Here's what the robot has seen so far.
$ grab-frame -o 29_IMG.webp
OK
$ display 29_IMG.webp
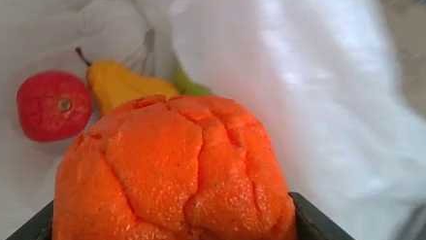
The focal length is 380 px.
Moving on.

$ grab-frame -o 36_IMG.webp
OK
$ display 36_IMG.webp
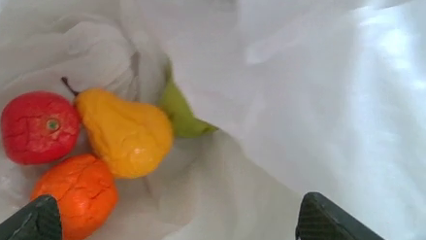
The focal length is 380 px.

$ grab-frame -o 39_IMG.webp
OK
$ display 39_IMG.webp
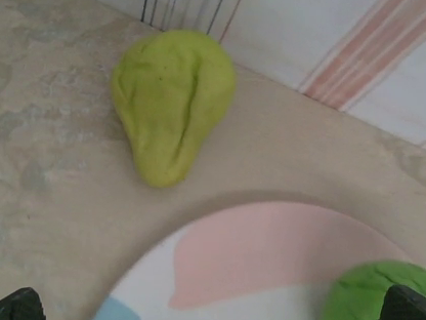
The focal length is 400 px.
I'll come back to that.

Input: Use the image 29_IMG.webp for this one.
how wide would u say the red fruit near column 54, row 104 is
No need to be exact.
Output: It's about 2 inches across.
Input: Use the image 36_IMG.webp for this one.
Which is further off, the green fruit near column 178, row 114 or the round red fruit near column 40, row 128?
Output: The green fruit is the more distant one.
